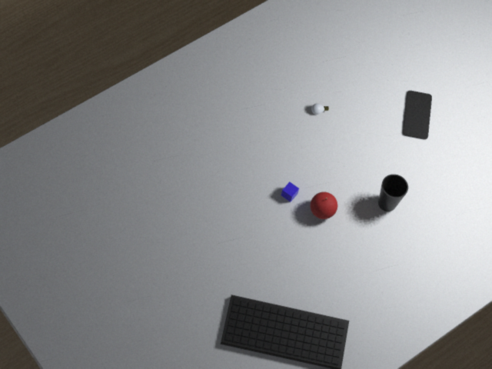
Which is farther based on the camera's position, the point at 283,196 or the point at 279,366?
the point at 283,196

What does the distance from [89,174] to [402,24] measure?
1.010 metres

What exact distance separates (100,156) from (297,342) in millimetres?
715

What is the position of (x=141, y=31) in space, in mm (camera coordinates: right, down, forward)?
(-362, -526, 4048)

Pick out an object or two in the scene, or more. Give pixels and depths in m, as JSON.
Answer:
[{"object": "keyboard", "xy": [285, 332], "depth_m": 2.884}, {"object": "cube", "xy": [290, 191], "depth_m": 3.048}]

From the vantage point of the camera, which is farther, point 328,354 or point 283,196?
point 283,196

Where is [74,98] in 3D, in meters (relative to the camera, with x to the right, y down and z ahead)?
(-0.571, -0.287, 3.901)

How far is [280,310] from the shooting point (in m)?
2.910

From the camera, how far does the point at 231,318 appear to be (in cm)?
289.0

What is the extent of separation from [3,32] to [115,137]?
1080 mm

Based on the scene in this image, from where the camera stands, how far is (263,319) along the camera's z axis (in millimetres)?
2894

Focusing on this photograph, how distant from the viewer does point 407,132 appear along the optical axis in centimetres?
319.3

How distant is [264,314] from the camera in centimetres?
290.0

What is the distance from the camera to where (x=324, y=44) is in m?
3.310

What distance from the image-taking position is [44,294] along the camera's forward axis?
2.889 m

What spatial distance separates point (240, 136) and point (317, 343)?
24.16 inches

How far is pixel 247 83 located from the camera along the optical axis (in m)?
3.227
